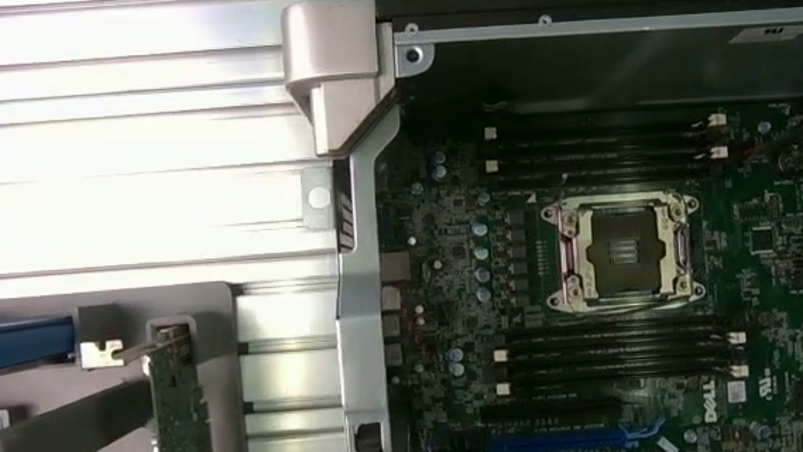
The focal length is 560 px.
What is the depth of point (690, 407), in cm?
35.5
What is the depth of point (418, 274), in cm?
35.4
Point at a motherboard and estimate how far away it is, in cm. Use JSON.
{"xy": [613, 308], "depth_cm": 35.3}
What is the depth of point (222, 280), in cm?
37.2
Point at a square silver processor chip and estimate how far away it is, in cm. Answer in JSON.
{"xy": [623, 242], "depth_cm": 35.4}
